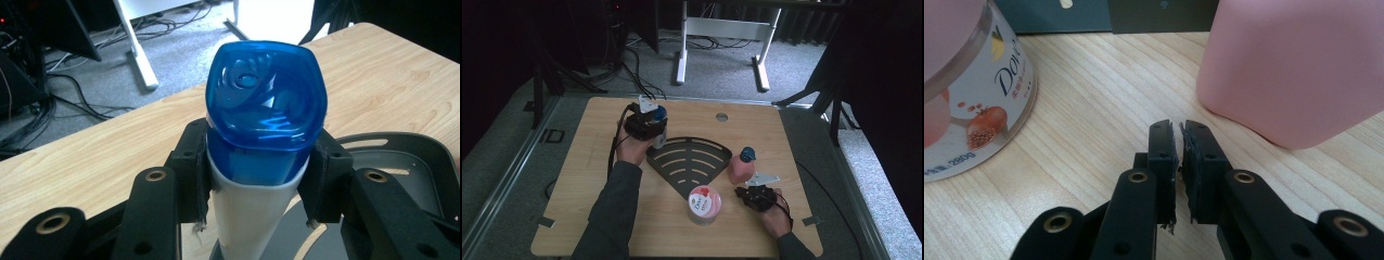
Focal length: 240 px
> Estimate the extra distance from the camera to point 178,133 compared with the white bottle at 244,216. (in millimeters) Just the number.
257
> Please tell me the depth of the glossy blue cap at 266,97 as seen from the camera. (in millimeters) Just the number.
74
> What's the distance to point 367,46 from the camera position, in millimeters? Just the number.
465
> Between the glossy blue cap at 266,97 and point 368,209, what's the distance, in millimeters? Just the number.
41
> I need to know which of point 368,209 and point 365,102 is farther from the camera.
point 365,102
